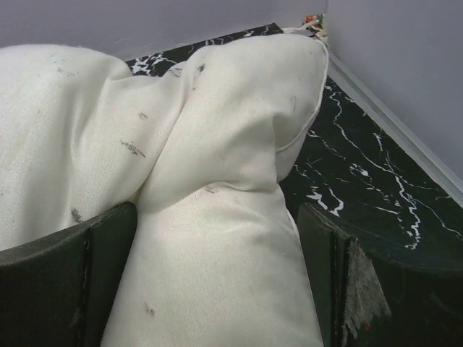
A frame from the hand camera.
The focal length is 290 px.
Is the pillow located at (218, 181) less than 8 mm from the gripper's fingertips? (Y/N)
N
